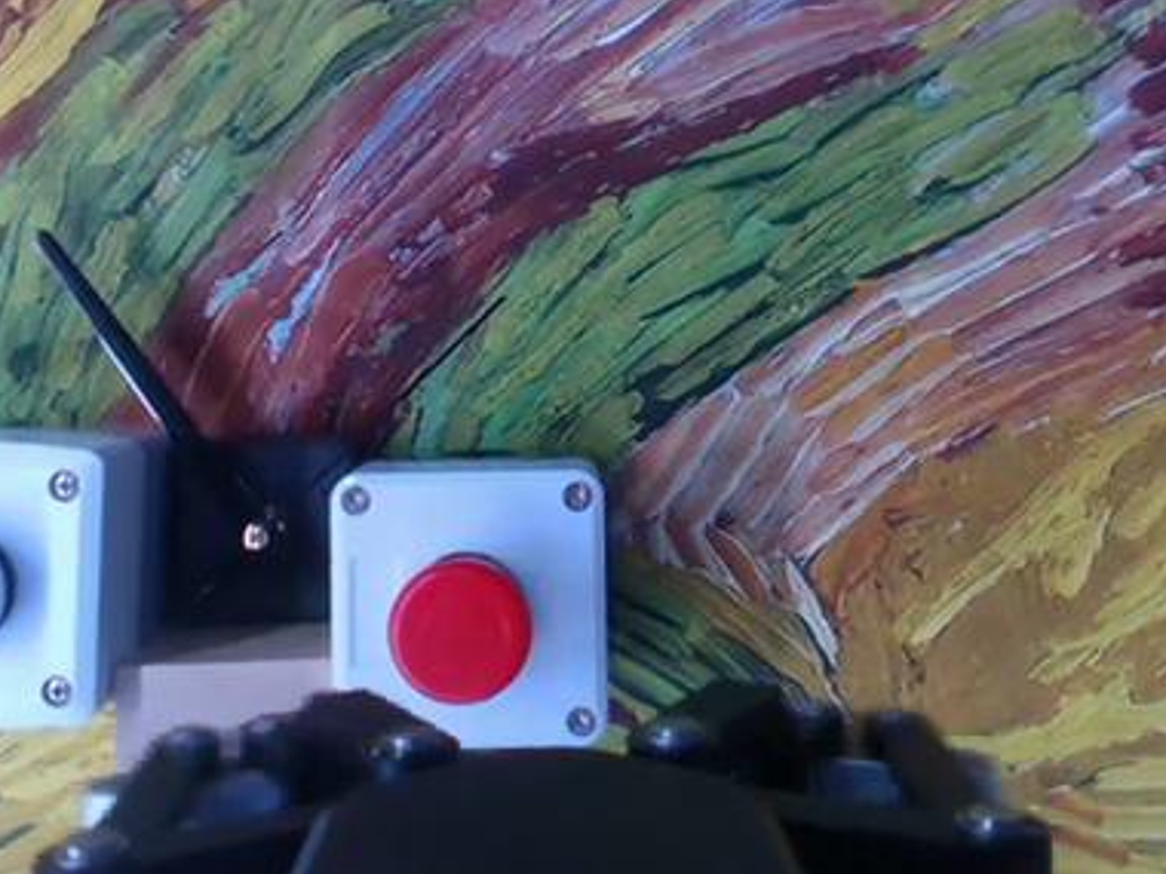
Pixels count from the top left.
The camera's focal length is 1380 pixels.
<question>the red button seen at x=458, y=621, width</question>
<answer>Approximately 3.3 centimetres.</answer>
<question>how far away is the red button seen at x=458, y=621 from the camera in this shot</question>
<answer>Approximately 32.9 centimetres.</answer>
